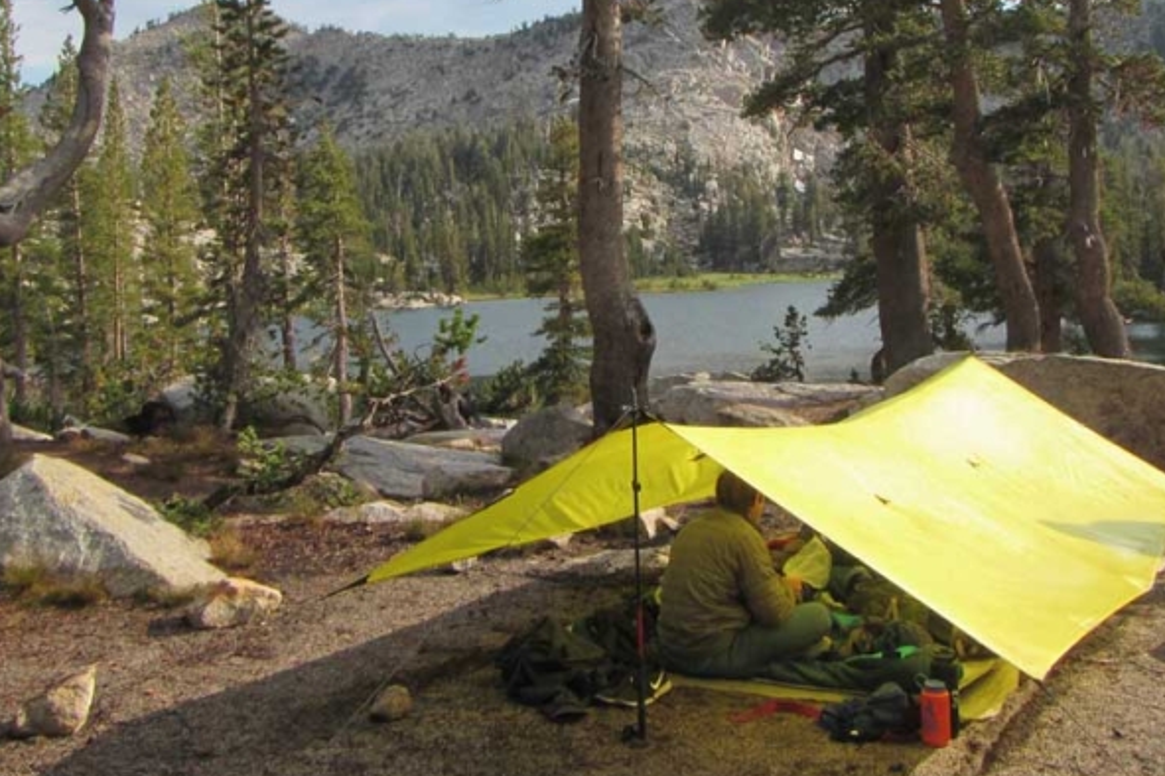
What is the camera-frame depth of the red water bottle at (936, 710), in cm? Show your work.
Opposite edges: (934, 679), (936, 748)
Physical span across the view ≈ 31.5 cm
Span in pixels = √((936 − 934)² + (748 − 679)²) = 69 px
Focal length ≈ 1110 px
Depth = focal length × physical span ÷ span in pixels = 1110 × 31.5 ÷ 69 = 506.7 cm
